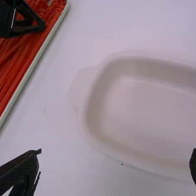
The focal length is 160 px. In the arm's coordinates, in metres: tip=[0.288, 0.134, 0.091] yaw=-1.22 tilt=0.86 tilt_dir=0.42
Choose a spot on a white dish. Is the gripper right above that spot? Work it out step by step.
White dish: at (94, 102)
Where the gripper would land: (123, 163)
Offset right in the picture: about -0.038 m
Offset up in the picture: about 0.078 m
Picture right, in the arm's axes = (cos(yaw), sin(yaw)) = (cos(-1.22), sin(-1.22)) = (0.344, -0.939)
Picture up, in the arm's axes = (-sin(yaw), cos(yaw)) = (0.939, 0.344)
Move = offset right * picture right + offset up * picture up = -0.038 * (0.344, -0.939) + 0.078 * (0.939, 0.344) = (0.060, 0.063) m
New position = tip + move = (0.288, 0.134) + (0.060, 0.063) = (0.348, 0.197) m
Distance to move = sqrt(0.060^2 + 0.063^2) = 0.087 m
Lined up (within 0.02 m)? 0.087 >= 0.02, so no
